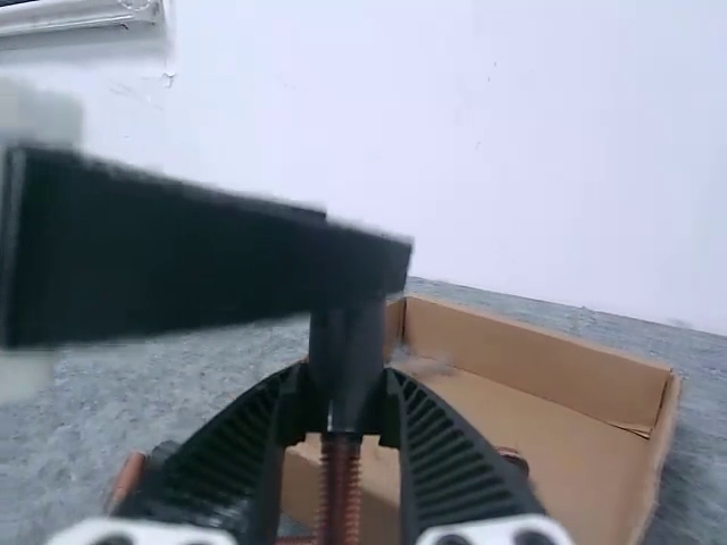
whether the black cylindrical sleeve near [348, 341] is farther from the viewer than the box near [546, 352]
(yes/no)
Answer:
no
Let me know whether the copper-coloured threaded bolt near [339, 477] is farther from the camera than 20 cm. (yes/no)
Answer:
no
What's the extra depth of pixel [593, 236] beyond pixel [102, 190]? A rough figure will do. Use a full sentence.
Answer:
Along the depth axis, pixel [593, 236] lies beyond pixel [102, 190] by 37 cm.
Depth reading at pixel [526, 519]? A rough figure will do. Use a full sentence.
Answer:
The estimated depth of pixel [526, 519] from the camera is 7 cm.
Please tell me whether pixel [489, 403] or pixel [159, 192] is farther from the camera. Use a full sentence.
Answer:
Between pixel [159, 192] and pixel [489, 403], the one that lies farther from the camera is pixel [489, 403].
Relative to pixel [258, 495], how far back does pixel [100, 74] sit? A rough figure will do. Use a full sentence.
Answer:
The camera's distance to pixel [100, 74] is greater than its distance to pixel [258, 495] by 57 cm.
